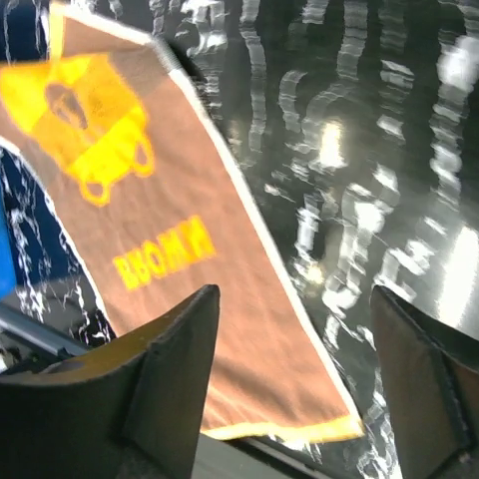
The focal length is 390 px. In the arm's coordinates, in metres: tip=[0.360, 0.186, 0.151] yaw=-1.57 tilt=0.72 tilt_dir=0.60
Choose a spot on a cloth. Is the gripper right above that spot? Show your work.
Cloth: pixel (109, 124)
Spot straight below the gripper: (387, 217)
Offset right in the picture: about -0.256 m
Offset up in the picture: about 0.066 m
Picture right, in the arm's axes = (cos(yaw), sin(yaw)) = (cos(-1.57), sin(-1.57)) = (0.001, -1.000)
Picture up, in the arm's axes = (-sin(yaw), cos(yaw)) = (1.000, 0.001)
Move = offset right * picture right + offset up * picture up = -0.256 * (0.001, -1.000) + 0.066 * (1.000, 0.001) = (0.066, 0.256) m
Goal = tip + move = (0.360, 0.186) + (0.066, 0.256) = (0.426, 0.442) m
Length of the move = sqrt(0.066^2 + 0.256^2) = 0.264 m
Lined up (within 0.02 m)? 0.264 >= 0.02, so no
